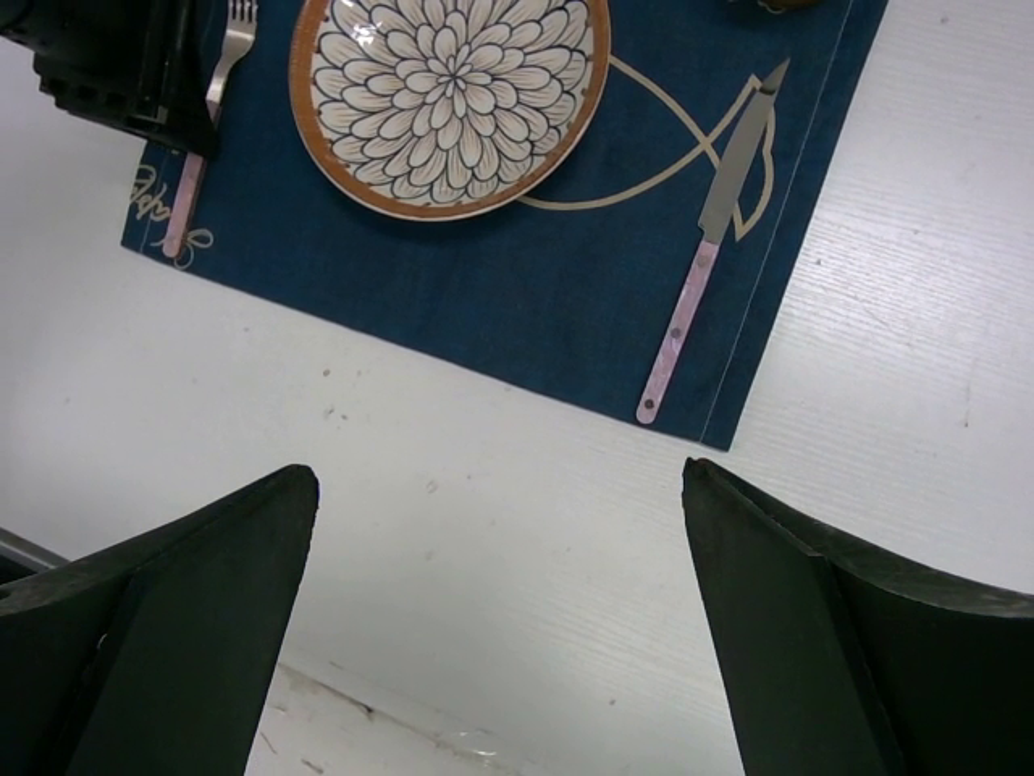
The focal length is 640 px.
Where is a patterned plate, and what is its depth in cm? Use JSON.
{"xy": [440, 105], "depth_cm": 41.6}
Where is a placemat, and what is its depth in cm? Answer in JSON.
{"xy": [546, 295], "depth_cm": 40.7}
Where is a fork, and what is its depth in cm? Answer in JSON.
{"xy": [238, 23], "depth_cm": 45.3}
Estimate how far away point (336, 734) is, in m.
0.437
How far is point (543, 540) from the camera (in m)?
0.409
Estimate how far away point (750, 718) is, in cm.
10.7
